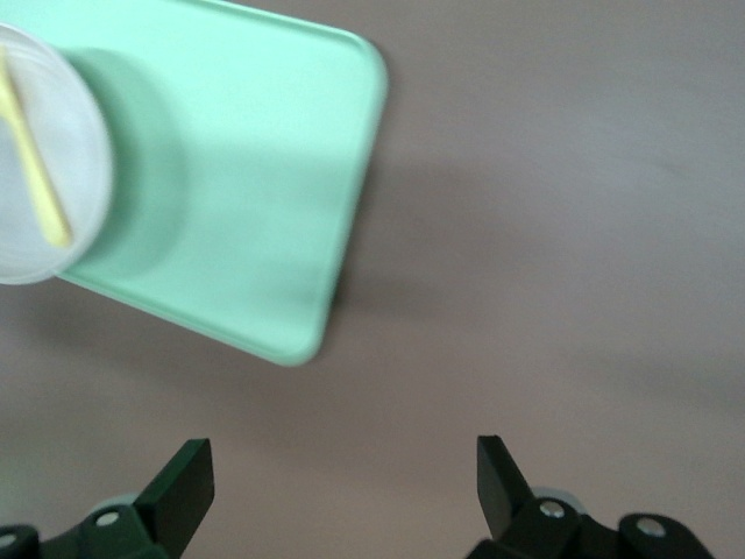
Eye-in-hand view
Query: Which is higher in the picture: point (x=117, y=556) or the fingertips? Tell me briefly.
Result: The fingertips are higher in the picture.
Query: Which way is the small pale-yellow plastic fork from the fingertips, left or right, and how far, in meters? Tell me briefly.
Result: 0.256 m to the left or so.
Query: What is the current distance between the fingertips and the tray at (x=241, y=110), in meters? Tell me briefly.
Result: About 0.287 m from the tray.
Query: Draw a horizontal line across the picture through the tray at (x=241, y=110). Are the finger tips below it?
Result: Yes.
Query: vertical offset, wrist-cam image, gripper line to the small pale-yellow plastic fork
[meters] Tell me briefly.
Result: A correction of 0.090 m up.
